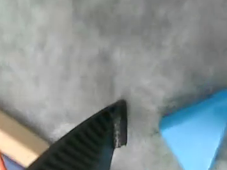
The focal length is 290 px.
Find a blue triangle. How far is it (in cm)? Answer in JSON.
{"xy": [200, 133], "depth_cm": 11.0}
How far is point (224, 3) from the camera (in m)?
0.098
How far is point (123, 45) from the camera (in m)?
0.111
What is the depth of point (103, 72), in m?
0.118
